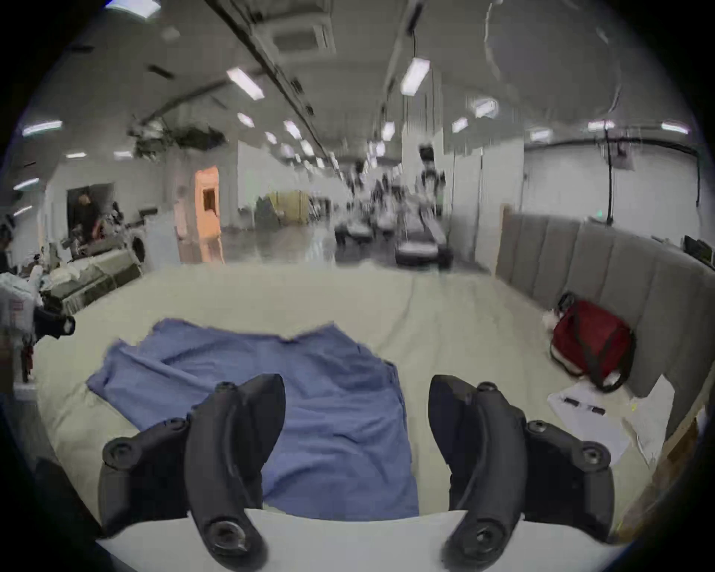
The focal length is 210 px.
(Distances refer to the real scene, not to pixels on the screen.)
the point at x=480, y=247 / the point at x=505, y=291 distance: 2.46 metres.
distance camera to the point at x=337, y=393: 0.30 metres.
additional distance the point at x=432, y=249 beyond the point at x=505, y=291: 1.56 metres.
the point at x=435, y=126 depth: 4.53 metres.
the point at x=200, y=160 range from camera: 5.19 metres.
